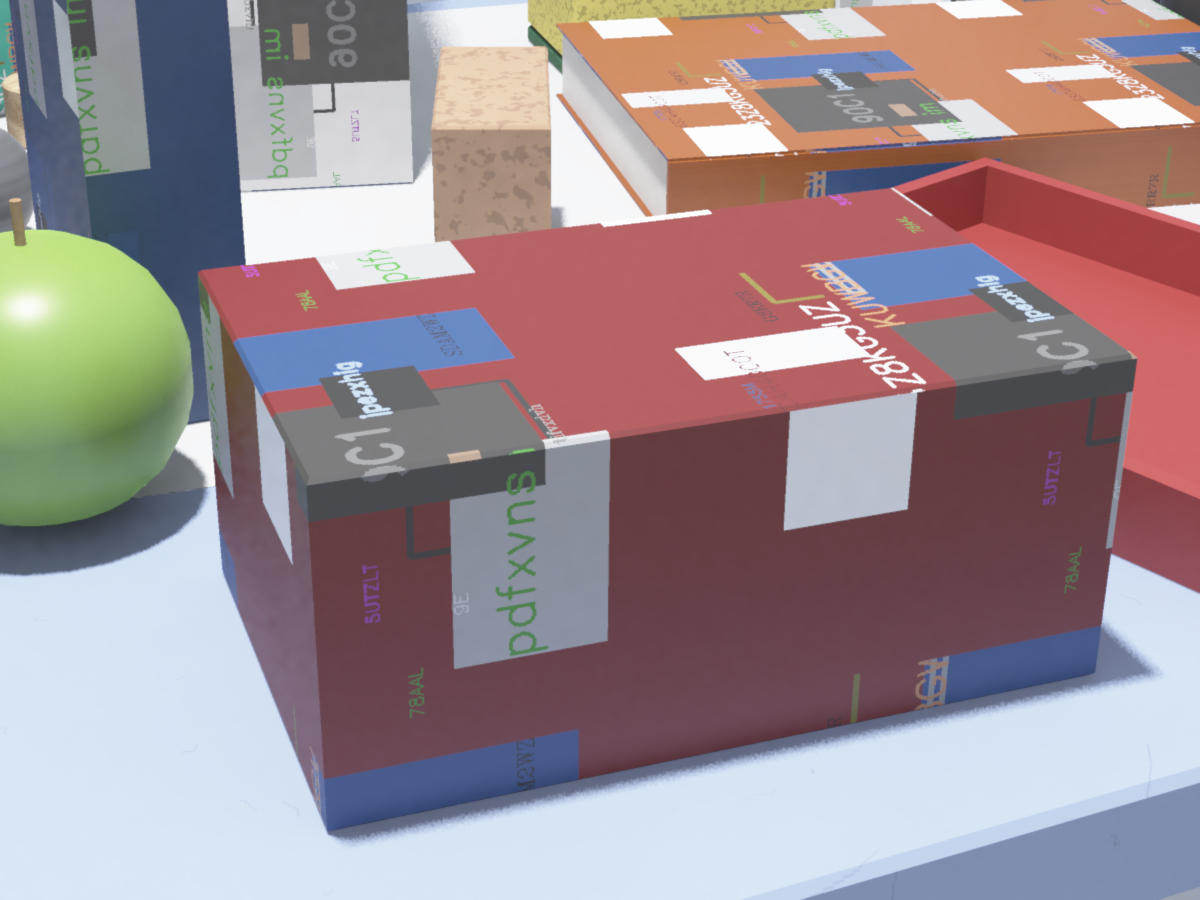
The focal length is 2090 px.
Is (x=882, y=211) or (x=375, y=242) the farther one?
(x=375, y=242)

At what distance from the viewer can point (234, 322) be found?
39.9 centimetres

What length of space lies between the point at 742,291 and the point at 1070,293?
0.683ft

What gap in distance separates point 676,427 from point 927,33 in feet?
1.404

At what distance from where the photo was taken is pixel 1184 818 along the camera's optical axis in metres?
0.395

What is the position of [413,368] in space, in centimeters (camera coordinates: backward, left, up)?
(-38.1, 3.4, 1.5)

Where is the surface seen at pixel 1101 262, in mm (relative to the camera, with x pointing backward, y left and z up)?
(-615, -148, 55)

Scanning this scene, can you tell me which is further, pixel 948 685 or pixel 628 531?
pixel 948 685

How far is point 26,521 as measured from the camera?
45.7cm

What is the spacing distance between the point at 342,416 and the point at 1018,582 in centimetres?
13.5

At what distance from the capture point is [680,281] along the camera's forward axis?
1.377 ft

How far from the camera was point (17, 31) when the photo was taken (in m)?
0.541

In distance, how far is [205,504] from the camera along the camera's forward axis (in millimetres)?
483

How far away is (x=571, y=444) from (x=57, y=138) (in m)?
0.215

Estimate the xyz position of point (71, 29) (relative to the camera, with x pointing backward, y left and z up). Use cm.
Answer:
(-46.8, 11.8, 9.4)

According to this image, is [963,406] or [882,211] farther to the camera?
[882,211]

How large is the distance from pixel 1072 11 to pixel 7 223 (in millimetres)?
400

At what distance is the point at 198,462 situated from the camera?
50.2 centimetres

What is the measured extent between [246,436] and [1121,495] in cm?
19.3

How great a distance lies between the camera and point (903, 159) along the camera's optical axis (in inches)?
25.19

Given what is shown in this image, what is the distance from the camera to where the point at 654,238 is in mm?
441

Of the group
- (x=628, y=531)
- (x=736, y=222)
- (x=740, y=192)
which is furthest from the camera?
(x=740, y=192)

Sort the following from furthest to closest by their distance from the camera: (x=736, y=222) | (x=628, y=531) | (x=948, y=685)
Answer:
(x=736, y=222), (x=948, y=685), (x=628, y=531)
